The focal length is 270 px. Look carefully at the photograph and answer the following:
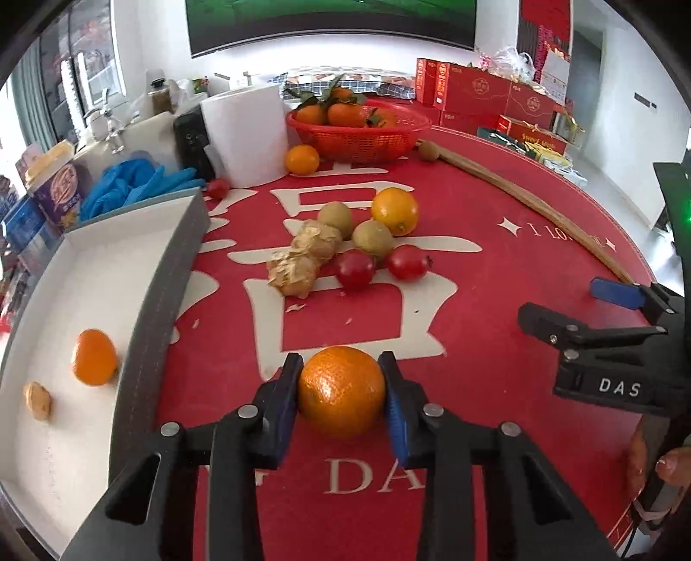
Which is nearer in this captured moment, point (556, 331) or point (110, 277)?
point (556, 331)

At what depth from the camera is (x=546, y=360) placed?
120mm

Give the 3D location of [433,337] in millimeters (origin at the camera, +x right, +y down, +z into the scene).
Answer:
(50, 23, 133)

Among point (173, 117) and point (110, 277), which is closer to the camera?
point (110, 277)

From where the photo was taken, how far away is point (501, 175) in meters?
0.261

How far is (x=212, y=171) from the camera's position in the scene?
239 millimetres

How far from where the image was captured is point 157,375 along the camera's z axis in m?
0.113

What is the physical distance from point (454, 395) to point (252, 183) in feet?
0.790

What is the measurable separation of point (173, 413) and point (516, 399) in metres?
0.178

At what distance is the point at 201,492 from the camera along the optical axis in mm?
84

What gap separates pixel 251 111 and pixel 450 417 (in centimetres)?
24.9

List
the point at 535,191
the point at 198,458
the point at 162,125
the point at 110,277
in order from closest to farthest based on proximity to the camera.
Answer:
the point at 198,458
the point at 110,277
the point at 162,125
the point at 535,191

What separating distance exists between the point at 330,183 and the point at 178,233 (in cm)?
14.4

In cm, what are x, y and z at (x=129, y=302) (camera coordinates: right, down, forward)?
(-15.1, 0.6, 14.8)

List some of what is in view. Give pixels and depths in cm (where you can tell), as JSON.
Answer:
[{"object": "walnut", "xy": [38, 400]}, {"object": "white tray", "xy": [151, 345], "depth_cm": 11.2}, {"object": "orange", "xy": [341, 391], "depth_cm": 8.9}, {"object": "paper roll", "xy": [244, 134], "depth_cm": 19.3}]

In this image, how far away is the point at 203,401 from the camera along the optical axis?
113 mm

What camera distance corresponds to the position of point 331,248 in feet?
0.509

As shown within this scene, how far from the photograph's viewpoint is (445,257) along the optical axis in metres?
0.170
